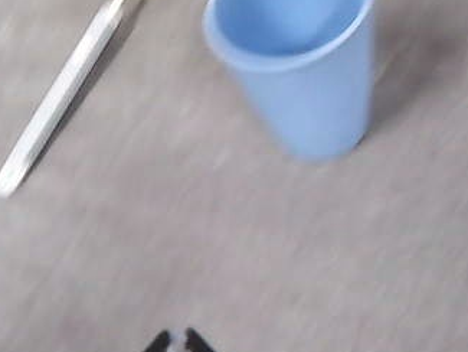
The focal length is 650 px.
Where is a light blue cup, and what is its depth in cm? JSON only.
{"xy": [287, 20], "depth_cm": 37.0}
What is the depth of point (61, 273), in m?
0.422
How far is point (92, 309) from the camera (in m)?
0.401
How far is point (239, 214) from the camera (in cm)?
39.6
